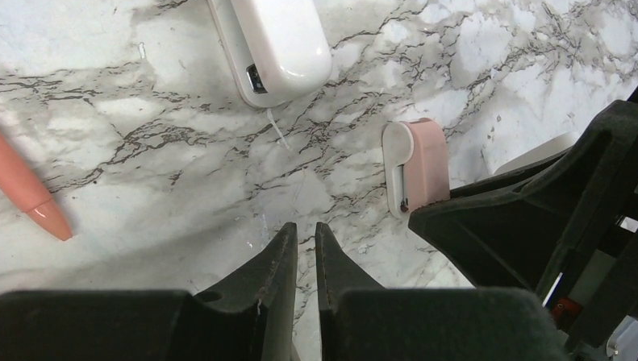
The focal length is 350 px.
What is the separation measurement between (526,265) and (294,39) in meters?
0.136

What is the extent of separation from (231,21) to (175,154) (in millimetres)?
67

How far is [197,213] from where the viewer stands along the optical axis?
6.64 inches

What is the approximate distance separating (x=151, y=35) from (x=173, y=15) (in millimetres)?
13

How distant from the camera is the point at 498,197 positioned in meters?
0.152

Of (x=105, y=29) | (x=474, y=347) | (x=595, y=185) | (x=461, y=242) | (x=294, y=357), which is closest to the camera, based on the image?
(x=474, y=347)

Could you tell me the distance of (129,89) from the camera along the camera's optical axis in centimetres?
15.0

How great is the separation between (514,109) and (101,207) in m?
0.306

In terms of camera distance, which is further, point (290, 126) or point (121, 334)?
point (290, 126)

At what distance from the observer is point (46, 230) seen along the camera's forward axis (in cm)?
13.9

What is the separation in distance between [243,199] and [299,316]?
3.10 inches

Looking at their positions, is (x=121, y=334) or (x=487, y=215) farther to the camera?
(x=487, y=215)

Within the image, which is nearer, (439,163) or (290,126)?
(290,126)

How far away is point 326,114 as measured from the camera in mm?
201

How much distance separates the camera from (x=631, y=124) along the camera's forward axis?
0.100 m

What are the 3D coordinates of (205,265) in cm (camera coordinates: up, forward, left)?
(-4.2, 17.3, 5.6)

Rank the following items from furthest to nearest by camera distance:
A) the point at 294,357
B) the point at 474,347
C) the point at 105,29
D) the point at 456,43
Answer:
the point at 456,43 > the point at 294,357 > the point at 105,29 > the point at 474,347

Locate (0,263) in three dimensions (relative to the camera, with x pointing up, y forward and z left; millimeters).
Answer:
(-32, 133, 121)

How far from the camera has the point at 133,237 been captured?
0.155m

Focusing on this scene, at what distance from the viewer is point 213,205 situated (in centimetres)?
17.2

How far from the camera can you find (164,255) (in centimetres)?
16.3

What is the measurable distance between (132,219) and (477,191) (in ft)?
0.592

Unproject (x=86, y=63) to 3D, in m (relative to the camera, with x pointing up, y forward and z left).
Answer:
(0.047, 0.142, 0.094)
